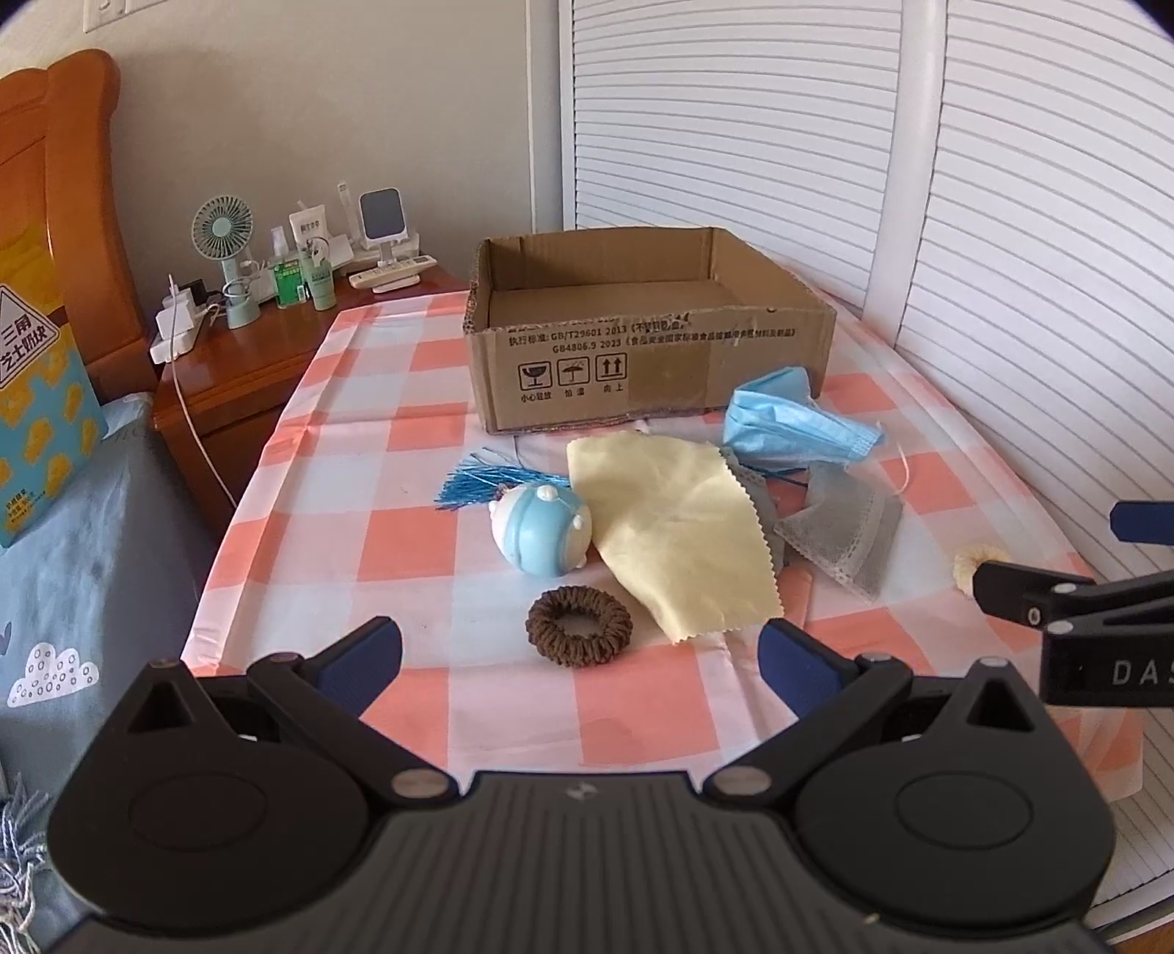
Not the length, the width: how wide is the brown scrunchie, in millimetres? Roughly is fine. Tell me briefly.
The brown scrunchie is roughly 46 mm across.

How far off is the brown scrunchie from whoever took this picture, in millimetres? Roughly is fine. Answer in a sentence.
The distance from the camera to the brown scrunchie comes out to 226 mm.

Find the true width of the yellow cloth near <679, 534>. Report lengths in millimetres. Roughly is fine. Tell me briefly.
The yellow cloth near <679, 534> is roughly 77 mm across.

